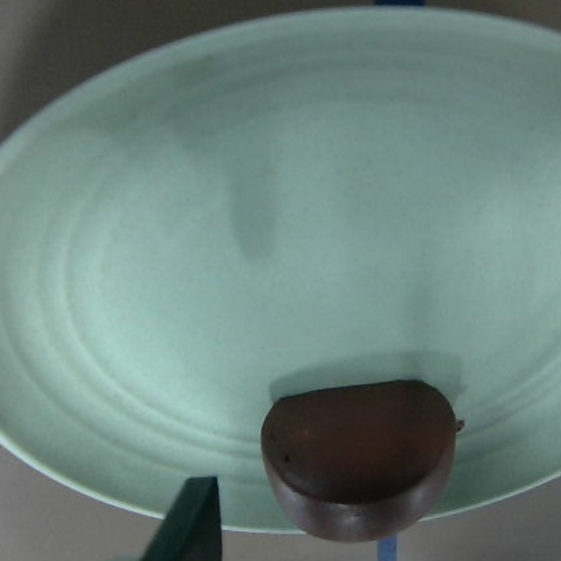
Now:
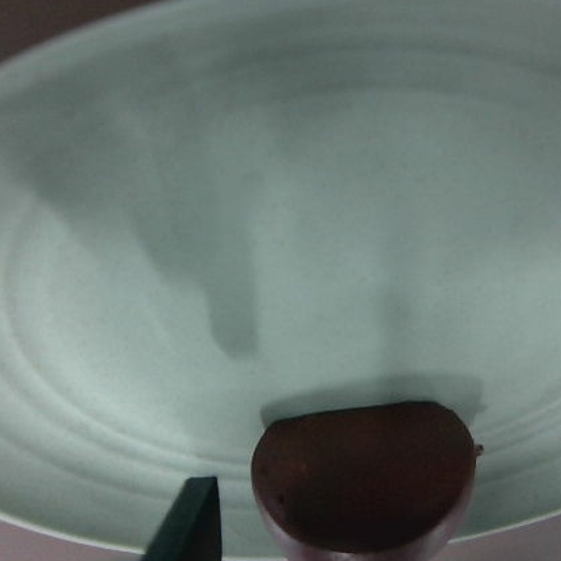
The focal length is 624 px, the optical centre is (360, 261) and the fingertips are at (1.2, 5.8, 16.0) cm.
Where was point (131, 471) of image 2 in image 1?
[155, 443]
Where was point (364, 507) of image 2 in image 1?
[359, 466]
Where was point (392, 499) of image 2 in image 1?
[383, 459]
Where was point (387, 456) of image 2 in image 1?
[379, 424]
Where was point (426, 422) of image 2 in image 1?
[414, 398]
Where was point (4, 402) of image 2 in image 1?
[55, 369]
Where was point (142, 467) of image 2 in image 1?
[164, 440]
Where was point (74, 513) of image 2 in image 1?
[107, 476]
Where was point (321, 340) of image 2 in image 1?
[322, 317]
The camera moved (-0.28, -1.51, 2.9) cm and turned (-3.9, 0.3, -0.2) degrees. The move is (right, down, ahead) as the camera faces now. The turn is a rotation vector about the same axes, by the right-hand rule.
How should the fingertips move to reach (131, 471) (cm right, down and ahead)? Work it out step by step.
Match in image 1: (155, 443)
Lens distortion: small
Corrected for the turn = (155, 443) rotated by (3.9, -0.3, 0.2) degrees = (154, 397)
Parallax in y = 397 - 471 = -74 px
Pixels from centre = 397 - 261 = 136 px
Depth = (focal length * move down - pixels from centre * move ahead) / parallax = (624 * (-1.51) - 136 * 2.9) / (-74) = (-942.24 - 394.4) / (-74) = -1336.64 / (-74) = 18.1 cm
Right of the camera = (x - centre x) * depth / focal length = (131 - 360) * 18.1 / 624 = -6.6 cm
Down from the camera = (y - centre y) * depth / focal length = (471 - 261) * 18.1 / 624 = 6.1 cm
From the fingertips = (right, down, depth) - fingertips = (-6.6, 6.1, 18.1) - (1.2, 5.8, 16.0) = (-7.8, 0.3, 2.1) cm
Between the fingers? no
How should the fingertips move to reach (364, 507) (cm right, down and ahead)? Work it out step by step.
Match in image 1: (359, 466)
Lens distortion: small
Corrected for the turn = (359, 466) rotated by (3.9, -0.3, 0.2) degrees = (355, 420)
Parallax in y = 420 - 507 = -87 px
Pixels from centre = 420 - 261 = 159 px
Depth = (focal length * move down - pixels from centre * move ahead) / parallax = (624 * (-1.51) - 159 * 2.9) / (-87) = (-942.24 - 461.1) / (-87) = -1403.34 / (-87) = 16.1 cm
Right of the camera = (x - centre x) * depth / focal length = (364 - 360) * 16.1 / 624 = 0.1 cm
Down from the camera = (y - centre y) * depth / focal length = (507 - 261) * 16.1 / 624 = 6.3 cm
From the fingertips = (right, down, depth) - fingertips = (0.1, 6.3, 16.1) - (1.2, 5.8, 16.0) = (-1.1, 0.5, 0.1) cm
Between the fingers? yes
